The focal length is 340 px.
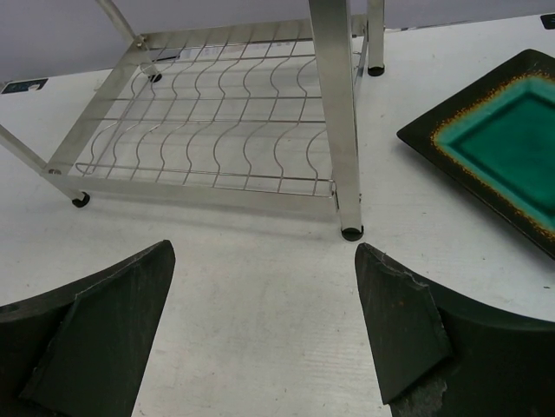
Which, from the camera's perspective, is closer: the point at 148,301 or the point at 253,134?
the point at 148,301

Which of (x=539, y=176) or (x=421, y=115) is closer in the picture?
(x=539, y=176)

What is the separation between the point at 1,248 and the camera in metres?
0.469

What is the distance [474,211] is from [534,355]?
0.335m

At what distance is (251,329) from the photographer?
1.084ft

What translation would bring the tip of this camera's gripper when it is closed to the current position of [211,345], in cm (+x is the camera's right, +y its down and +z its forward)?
(-5.9, 11.2, 18.2)

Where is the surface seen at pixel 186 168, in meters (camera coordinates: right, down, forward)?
(-0.126, -0.061, 0.465)

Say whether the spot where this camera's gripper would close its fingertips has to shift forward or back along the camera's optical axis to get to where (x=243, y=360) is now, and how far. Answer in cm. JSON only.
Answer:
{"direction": "forward", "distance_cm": 16.7}

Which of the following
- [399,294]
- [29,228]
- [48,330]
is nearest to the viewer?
[48,330]

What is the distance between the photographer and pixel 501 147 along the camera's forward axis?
359 mm

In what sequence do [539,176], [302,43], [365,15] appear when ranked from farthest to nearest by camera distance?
[302,43], [365,15], [539,176]

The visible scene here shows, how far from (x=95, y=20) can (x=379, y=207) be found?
0.605 meters

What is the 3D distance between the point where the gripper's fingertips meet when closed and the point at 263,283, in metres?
0.211

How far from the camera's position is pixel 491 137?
0.368 meters

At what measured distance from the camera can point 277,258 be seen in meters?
0.364

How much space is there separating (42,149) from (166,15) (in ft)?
1.037

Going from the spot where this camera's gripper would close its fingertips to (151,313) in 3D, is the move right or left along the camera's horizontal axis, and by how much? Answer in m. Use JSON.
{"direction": "left", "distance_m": 0.041}

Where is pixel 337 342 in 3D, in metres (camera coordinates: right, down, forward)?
(0.054, 0.117, 0.306)

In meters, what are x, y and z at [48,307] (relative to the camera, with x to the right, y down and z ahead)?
(-0.052, 0.021, 0.077)

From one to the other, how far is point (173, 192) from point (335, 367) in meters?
0.239

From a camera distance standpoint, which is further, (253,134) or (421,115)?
(253,134)

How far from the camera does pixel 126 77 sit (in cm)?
52.6

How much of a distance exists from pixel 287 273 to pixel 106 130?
407 mm

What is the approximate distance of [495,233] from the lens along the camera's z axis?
32.4cm

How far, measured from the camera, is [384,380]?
0.111m

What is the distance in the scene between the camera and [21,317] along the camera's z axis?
0.222 ft

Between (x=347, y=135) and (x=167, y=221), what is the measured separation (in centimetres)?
27.4
